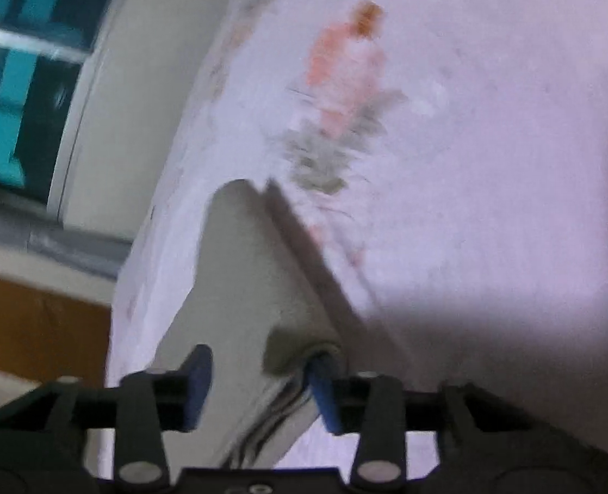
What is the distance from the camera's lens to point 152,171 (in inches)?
69.81

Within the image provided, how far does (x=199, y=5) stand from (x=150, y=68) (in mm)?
353

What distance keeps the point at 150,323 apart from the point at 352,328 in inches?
21.98

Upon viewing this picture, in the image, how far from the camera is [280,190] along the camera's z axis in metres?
0.274

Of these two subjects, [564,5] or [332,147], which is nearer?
[564,5]

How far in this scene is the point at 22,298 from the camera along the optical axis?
1.864 m

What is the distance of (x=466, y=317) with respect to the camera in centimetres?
11.9

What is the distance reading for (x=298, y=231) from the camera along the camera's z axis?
0.230 metres

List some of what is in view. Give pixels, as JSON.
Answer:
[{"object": "pants", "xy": [239, 272]}]

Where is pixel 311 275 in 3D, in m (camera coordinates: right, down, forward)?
(0.004, 0.014, 0.202)

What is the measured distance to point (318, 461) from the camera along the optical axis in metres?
0.138

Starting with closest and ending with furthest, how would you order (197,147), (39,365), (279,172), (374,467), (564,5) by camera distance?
(374,467)
(564,5)
(279,172)
(197,147)
(39,365)

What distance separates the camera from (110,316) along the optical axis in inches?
81.82

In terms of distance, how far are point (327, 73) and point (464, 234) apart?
0.587 feet

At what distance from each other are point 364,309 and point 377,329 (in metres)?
0.013

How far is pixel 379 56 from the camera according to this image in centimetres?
20.3

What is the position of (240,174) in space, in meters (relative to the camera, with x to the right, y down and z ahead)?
(-0.059, -0.069, 0.378)

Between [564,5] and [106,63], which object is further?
[106,63]
